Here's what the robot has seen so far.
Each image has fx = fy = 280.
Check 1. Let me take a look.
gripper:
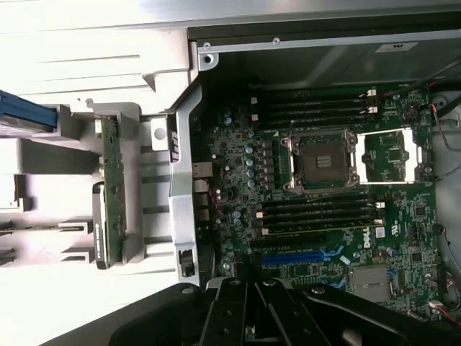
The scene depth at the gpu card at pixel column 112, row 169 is 12 inches.
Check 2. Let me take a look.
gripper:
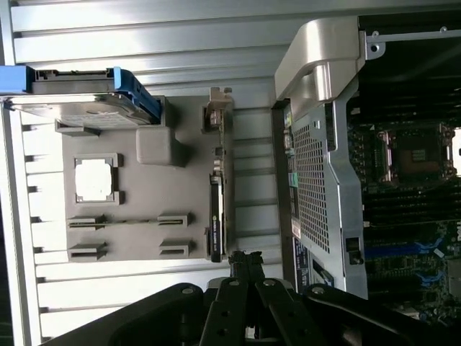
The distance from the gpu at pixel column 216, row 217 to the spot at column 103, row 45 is 11 inches.
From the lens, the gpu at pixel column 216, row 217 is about 11 inches away.
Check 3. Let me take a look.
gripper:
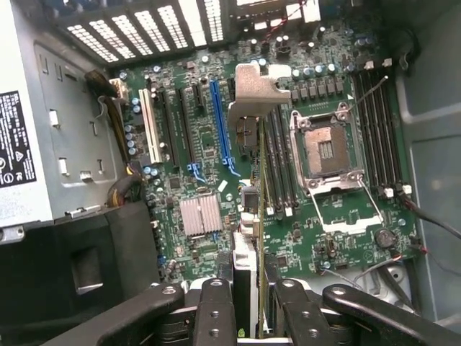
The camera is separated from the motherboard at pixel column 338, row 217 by 13 inches.
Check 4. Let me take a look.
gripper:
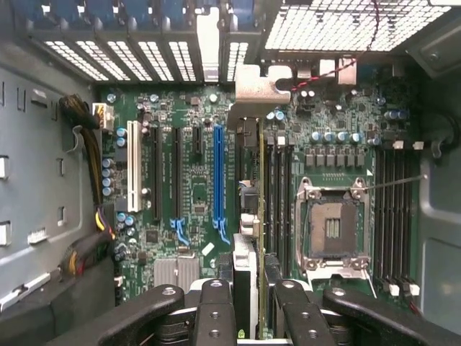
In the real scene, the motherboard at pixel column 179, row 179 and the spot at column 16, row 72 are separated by 6 inches, point to point.
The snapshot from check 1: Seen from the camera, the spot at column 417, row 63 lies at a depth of 11 inches.
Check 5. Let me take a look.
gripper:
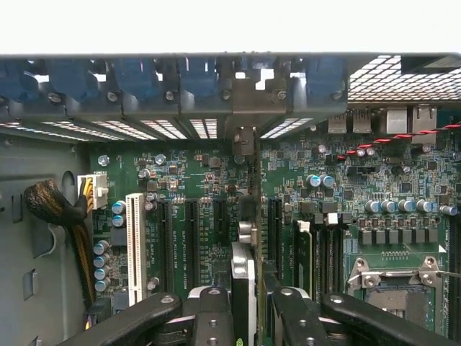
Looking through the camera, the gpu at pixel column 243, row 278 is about 5 inches away.
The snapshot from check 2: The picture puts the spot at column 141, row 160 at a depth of 9 inches.
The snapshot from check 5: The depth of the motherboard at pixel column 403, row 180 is 9 inches.
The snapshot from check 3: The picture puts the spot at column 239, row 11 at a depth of 12 inches.
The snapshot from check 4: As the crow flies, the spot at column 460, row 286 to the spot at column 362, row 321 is 9 inches.
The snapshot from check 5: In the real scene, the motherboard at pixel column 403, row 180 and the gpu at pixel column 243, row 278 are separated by 6 inches, point to point.
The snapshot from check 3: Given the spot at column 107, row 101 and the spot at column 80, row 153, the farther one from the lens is the spot at column 107, row 101.
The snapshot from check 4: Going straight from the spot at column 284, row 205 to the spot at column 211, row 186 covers 3 inches.
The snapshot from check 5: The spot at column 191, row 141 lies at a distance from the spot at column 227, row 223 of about 3 inches.
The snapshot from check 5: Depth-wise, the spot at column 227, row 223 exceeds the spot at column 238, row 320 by 4 inches.
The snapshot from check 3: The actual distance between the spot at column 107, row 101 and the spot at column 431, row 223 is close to 15 inches.
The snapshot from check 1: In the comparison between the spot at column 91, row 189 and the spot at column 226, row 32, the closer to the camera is the spot at column 226, row 32.
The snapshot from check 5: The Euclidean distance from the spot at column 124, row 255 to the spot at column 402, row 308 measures 9 inches.
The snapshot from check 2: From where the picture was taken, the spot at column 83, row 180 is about 14 inches away.
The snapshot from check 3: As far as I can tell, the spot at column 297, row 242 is 13 inches from the camera.
